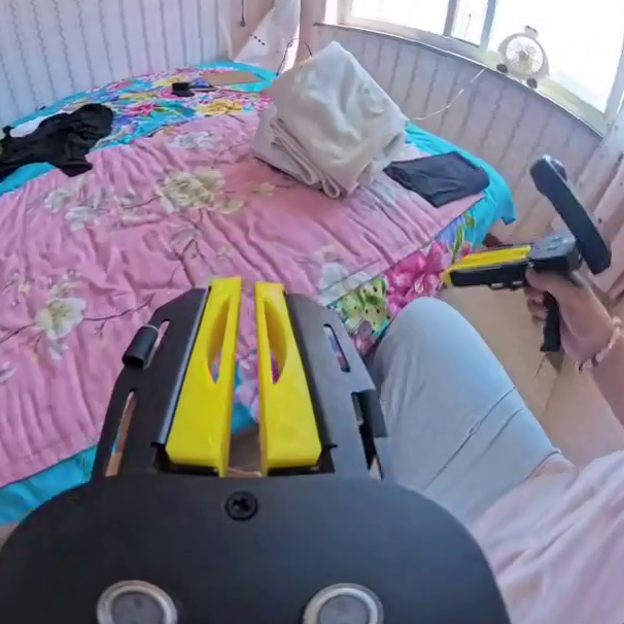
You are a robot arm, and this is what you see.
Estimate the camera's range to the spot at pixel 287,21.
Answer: 152.0 cm
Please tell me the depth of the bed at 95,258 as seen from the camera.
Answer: 49.1 cm
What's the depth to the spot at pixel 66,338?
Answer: 38.4 cm
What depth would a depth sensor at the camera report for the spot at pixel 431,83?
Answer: 136.9 cm
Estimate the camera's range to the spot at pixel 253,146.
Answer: 75.0 cm
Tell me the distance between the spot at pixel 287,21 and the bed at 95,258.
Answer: 237.9 cm
